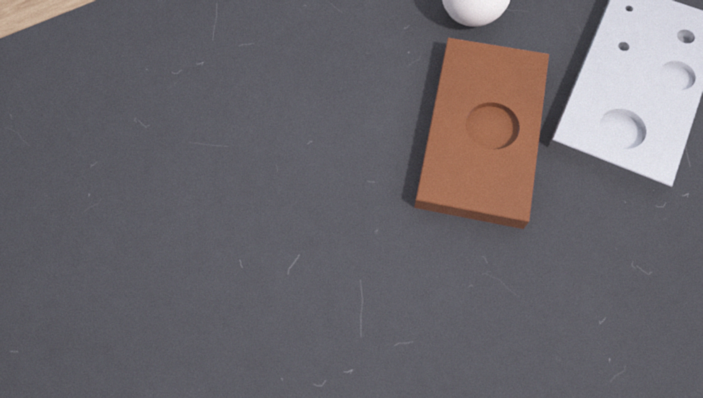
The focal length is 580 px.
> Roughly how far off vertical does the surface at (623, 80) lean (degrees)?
90
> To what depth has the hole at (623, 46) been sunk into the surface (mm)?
6
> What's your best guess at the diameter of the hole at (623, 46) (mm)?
7
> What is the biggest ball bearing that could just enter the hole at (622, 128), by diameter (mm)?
25
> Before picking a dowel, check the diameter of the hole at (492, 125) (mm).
29
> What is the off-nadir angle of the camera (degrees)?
22
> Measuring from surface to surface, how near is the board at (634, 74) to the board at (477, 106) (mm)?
8
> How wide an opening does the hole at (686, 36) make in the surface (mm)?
10
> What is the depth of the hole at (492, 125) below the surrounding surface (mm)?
5
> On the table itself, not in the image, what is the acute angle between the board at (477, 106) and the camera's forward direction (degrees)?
17
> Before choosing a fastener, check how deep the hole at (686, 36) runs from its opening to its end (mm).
6
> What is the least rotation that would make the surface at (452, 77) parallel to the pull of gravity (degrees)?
90
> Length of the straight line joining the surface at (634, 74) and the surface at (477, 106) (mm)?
92
